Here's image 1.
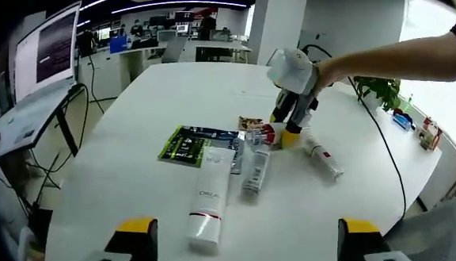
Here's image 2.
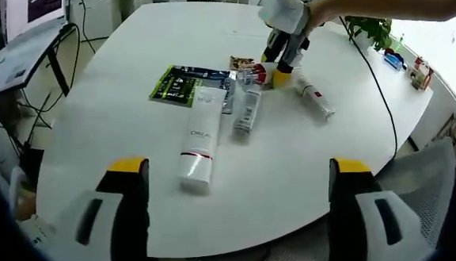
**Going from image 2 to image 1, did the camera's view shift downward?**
No.

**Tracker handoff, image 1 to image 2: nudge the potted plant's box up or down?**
Up.

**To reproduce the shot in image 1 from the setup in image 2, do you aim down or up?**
Up.

